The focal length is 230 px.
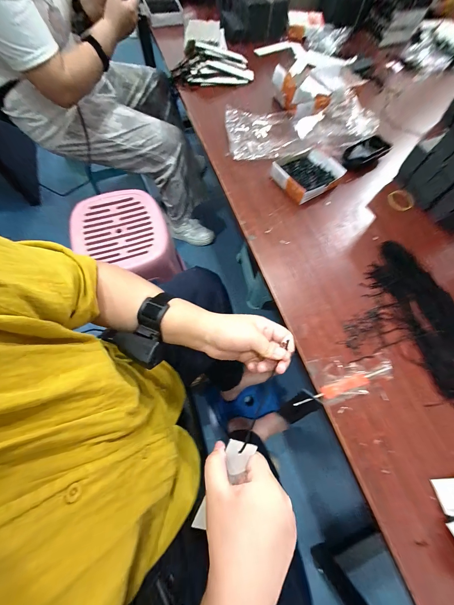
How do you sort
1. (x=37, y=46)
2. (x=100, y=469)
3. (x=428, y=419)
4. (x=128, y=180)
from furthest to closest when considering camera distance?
1. (x=128, y=180)
2. (x=37, y=46)
3. (x=428, y=419)
4. (x=100, y=469)

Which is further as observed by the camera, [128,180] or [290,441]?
[128,180]

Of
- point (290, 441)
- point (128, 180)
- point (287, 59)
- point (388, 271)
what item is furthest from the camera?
point (128, 180)

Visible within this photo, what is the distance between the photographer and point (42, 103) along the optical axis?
659 millimetres

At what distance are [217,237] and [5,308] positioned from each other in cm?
113.3

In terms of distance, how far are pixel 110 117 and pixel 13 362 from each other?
36.83 inches

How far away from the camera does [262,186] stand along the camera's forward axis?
0.476 m

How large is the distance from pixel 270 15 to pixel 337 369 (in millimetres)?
1029

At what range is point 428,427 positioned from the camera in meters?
0.304

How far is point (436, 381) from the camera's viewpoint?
32.5 centimetres

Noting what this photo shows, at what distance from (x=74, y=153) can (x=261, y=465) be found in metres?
1.129

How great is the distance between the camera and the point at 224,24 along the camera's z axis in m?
0.689

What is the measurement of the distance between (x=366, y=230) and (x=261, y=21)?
80.1 cm

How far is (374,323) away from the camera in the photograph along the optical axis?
359mm

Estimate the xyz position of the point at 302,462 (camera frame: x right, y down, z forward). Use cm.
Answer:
(30.1, 64.0, 92.0)

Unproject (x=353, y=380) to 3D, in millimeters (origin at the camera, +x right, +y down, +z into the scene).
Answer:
(175, 107, 319)

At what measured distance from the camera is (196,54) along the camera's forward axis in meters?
0.596

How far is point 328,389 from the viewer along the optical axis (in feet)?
1.026

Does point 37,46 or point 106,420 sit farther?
point 37,46

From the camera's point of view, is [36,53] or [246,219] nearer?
[246,219]

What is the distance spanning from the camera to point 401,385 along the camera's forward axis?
1.054 feet

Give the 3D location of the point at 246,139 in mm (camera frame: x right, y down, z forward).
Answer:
(42, -360, 507)

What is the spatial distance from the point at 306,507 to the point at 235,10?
67.31 inches
